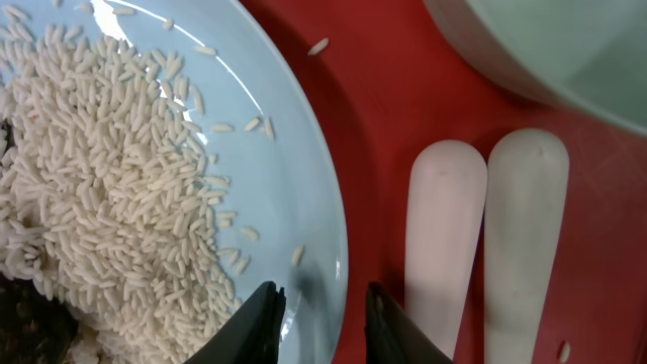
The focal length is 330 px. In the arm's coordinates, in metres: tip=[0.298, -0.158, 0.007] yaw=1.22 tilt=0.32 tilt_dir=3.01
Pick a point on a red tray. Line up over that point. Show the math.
Red tray: pixel (398, 96)
Going straight down, the gripper lands at: (322, 292)
Error right in the picture ≈ 0.022 m
Error up in the picture ≈ 0.059 m
Picture right, in the arm's axes = (cos(yaw), sin(yaw)) = (cos(1.22), sin(1.22)) = (0.344, 0.939)
Picture up, in the arm's axes = (-sin(yaw), cos(yaw)) = (-0.939, 0.344)
Move = error right × picture right + error up × picture up = 0.022 × (0.344, 0.939) + 0.059 × (-0.939, 0.344) = (-0.048, 0.041) m
New position = tip + move = (0.298, -0.158) + (-0.048, 0.041) = (0.250, -0.117) m
Distance to move = √((-0.048)² + 0.041²) = 0.063 m
Lined up to begin with (within 0.02 m)? 0.063 ≥ 0.02, so no
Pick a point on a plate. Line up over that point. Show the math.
Plate: pixel (284, 197)
Going straight down, the gripper lands at: (322, 292)
Error right in the picture ≈ -0.012 m
Error up in the picture ≈ 0.027 m
Picture right, in the arm's axes = (cos(yaw), sin(yaw)) = (cos(1.22), sin(1.22)) = (0.344, 0.939)
Picture up, in the arm's axes = (-sin(yaw), cos(yaw)) = (-0.939, 0.344)
Move = error right × picture right + error up × picture up = -0.012 × (0.344, 0.939) + 0.027 × (-0.939, 0.344) = (-0.029, -0.002) m
New position = tip + move = (0.298, -0.158) + (-0.029, -0.002) = (0.269, -0.160) m
Distance to move = √((-0.029)² + (-0.002)²) = 0.029 m
Lined up to begin with (within 0.02 m)? 0.029 ≥ 0.02, so no
